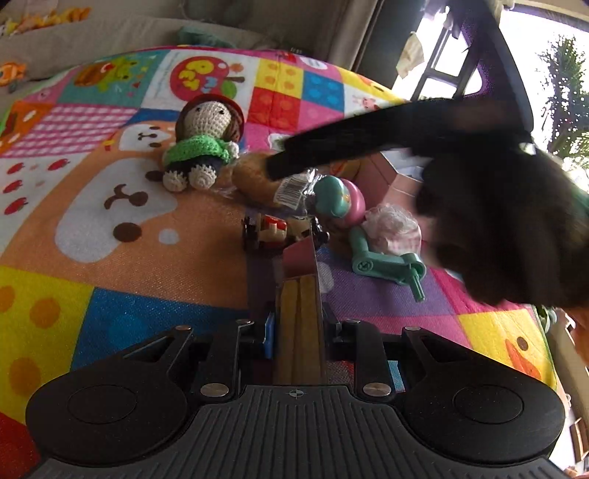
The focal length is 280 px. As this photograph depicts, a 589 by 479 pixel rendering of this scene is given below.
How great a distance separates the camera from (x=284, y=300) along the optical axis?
124 mm

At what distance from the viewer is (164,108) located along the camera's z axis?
1.331ft

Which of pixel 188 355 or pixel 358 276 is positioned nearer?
pixel 188 355

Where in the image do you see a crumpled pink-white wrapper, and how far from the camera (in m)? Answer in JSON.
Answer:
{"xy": [394, 228], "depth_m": 0.237}

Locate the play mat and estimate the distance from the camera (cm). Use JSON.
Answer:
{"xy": [110, 206], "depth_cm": 18.9}

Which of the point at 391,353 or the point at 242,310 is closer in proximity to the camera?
the point at 391,353

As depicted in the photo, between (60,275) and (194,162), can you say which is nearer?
(60,275)

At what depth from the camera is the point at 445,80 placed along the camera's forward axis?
232.8 cm

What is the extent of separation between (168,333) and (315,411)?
2.35 inches

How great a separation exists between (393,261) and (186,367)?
0.629 feet

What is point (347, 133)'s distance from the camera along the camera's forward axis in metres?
0.12

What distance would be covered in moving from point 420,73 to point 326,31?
265.7 cm

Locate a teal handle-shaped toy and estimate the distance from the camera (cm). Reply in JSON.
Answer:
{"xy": [387, 264], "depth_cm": 22.7}

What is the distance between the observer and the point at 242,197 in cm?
25.7

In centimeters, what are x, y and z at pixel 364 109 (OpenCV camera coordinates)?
(15.7, -30.4, 56.4)

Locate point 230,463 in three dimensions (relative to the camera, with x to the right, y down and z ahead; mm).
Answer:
(-12, 41, 38)

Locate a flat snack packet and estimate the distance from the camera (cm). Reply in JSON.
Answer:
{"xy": [300, 309], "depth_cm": 11.8}

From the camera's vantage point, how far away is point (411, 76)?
2861 millimetres

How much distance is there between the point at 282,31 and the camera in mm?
1075

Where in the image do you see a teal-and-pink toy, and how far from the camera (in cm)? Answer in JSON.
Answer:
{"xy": [339, 199], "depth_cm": 23.7}

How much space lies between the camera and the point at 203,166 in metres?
0.22

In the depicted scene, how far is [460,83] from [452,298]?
9.684 ft
